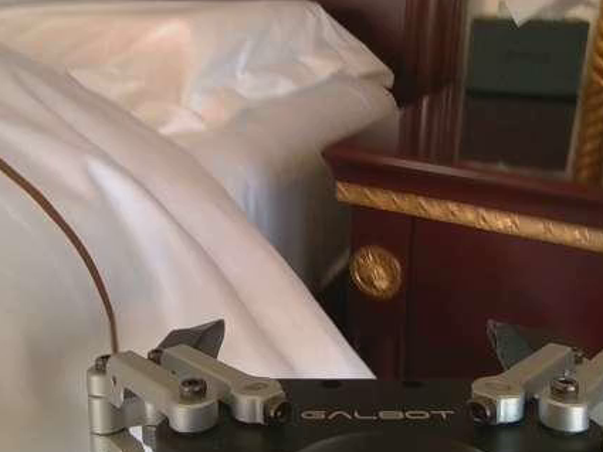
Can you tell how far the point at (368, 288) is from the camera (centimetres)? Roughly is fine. ~55 cm
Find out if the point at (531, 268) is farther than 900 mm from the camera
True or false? false
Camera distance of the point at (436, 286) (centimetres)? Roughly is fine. ~51 cm
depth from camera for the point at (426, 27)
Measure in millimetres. ~838 mm
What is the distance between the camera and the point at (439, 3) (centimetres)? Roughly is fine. ~81 cm
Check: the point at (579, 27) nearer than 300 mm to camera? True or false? false
